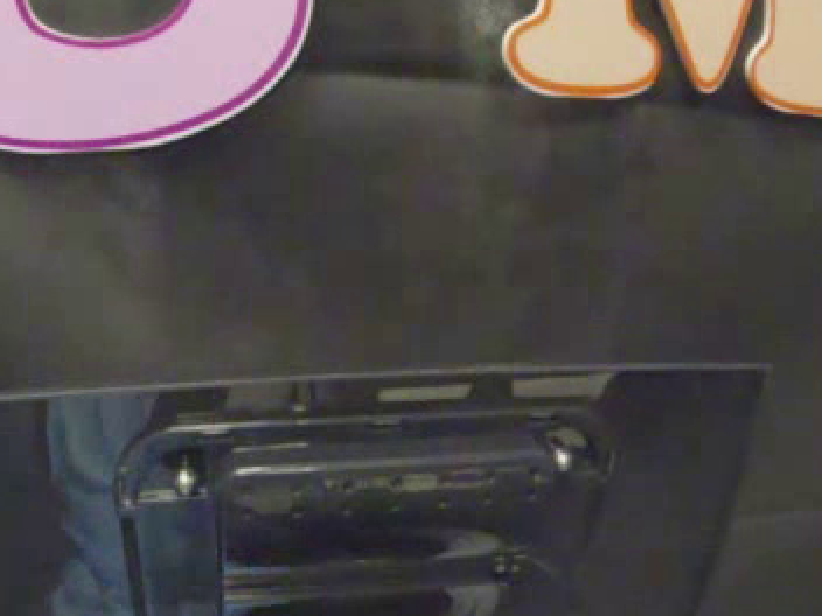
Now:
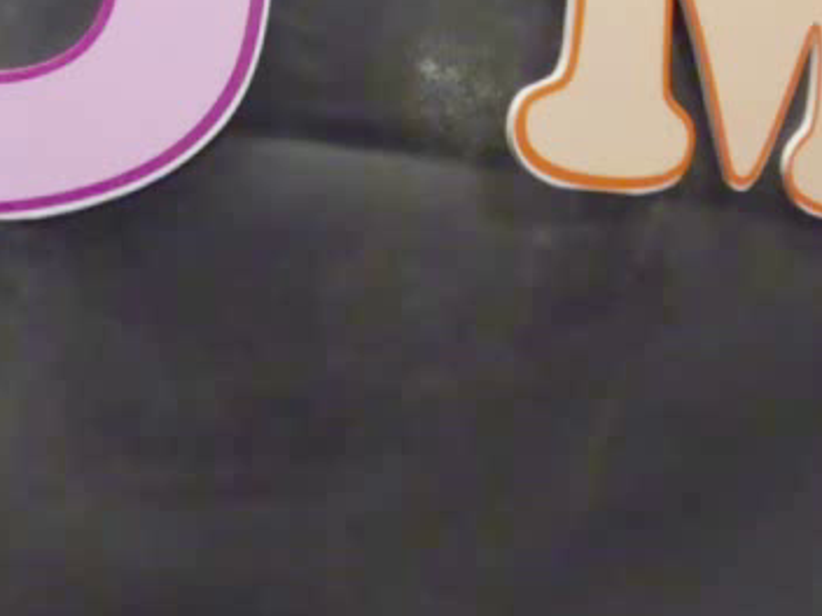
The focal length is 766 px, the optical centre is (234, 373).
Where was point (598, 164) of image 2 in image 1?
[580, 77]
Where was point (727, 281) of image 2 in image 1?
[710, 169]
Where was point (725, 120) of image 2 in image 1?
[687, 37]
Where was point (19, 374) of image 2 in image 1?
[147, 269]
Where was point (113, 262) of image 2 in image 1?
[215, 176]
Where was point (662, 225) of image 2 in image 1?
[645, 124]
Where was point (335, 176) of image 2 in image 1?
[378, 100]
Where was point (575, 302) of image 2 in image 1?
[580, 189]
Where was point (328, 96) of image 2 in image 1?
[367, 40]
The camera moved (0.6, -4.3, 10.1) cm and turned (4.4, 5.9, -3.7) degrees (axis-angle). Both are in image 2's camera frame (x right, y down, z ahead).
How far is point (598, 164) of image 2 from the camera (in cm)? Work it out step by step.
In image 1: (580, 77)
Lens distortion: too large to triangulate
Depth ≈ 29.2 cm
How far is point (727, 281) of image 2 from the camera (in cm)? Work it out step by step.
In image 1: (710, 169)
Lens distortion: too large to triangulate
Depth ≈ 35.2 cm
